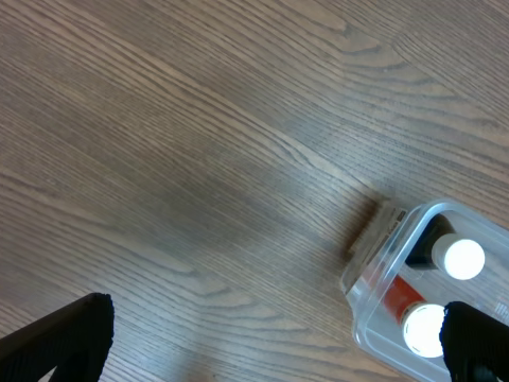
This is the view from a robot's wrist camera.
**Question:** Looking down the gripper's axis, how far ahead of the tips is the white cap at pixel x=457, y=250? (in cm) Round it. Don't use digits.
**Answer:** thirteen centimetres

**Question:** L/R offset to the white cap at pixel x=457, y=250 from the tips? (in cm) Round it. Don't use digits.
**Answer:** thirteen centimetres to the right

